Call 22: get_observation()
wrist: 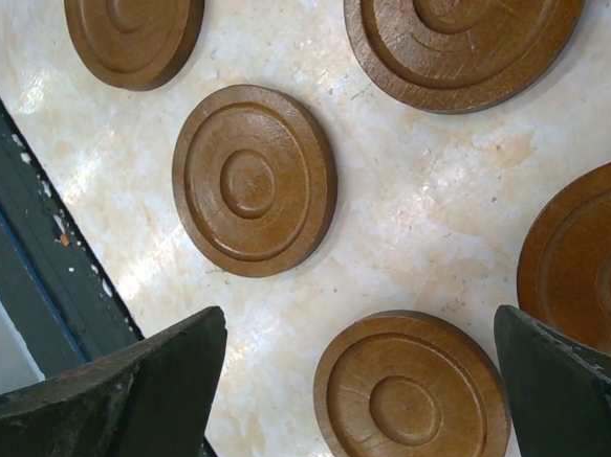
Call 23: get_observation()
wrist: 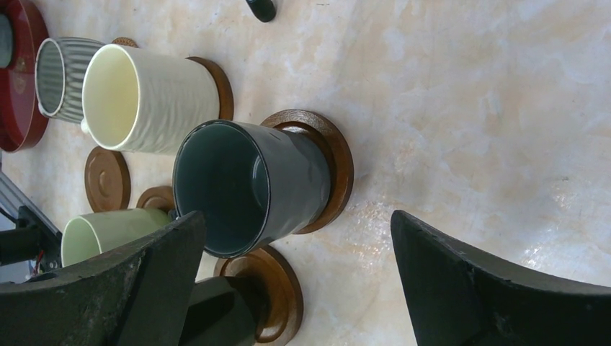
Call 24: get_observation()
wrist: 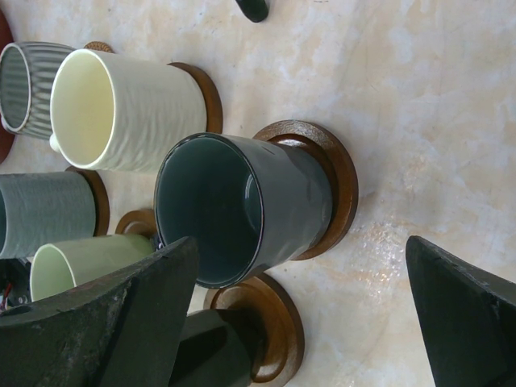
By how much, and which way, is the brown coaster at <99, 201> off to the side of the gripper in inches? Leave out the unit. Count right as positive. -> -10
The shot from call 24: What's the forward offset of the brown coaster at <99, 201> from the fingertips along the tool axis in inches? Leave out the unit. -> 7
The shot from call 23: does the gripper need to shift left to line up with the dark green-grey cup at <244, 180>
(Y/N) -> Y
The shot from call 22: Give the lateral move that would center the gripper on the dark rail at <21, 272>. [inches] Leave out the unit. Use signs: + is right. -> -11
